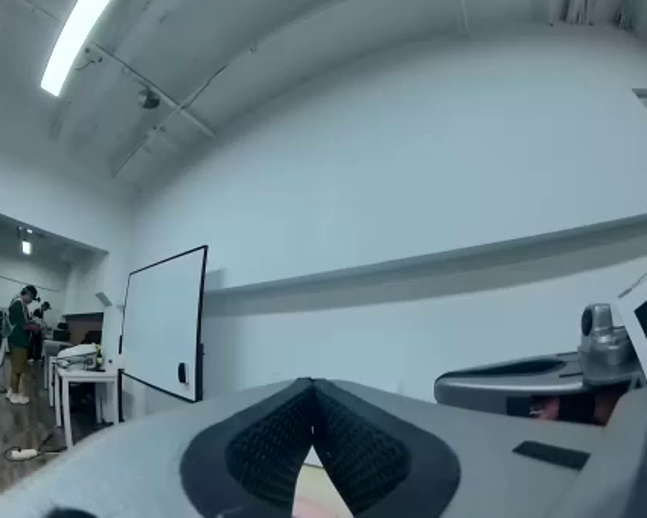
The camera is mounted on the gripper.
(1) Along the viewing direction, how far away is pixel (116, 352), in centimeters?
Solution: 183.4 cm
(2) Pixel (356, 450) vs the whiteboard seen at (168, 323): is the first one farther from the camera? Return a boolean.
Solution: False
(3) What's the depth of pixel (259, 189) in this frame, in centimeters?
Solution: 144.5 cm
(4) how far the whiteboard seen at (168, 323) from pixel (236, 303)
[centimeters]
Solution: 46.9 cm
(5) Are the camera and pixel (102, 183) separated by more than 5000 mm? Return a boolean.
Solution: False
